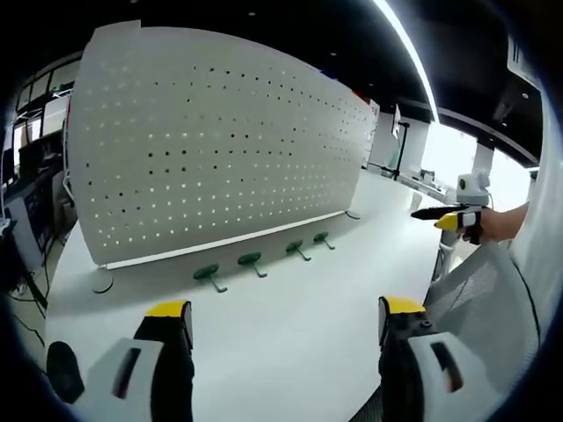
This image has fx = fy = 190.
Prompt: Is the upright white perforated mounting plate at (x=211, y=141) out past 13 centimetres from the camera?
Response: Yes.

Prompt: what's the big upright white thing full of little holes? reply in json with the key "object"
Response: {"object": "pegboard"}

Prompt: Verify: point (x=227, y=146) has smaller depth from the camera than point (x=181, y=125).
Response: No.

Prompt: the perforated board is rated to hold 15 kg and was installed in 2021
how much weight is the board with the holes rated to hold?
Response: it's rated to hold 15 kg.

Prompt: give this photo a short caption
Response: a gripper reaches toward a white table with green hooks lying in front of a pegboard.

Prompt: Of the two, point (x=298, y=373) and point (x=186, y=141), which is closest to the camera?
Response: Point (x=298, y=373) is the nearer one.

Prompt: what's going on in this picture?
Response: a wide-angle view from a gripper shows a white tabletop with a perforated board standing on it, a row of small green pieces in front, and someone's arm with another yellow-tipped device off to the right.

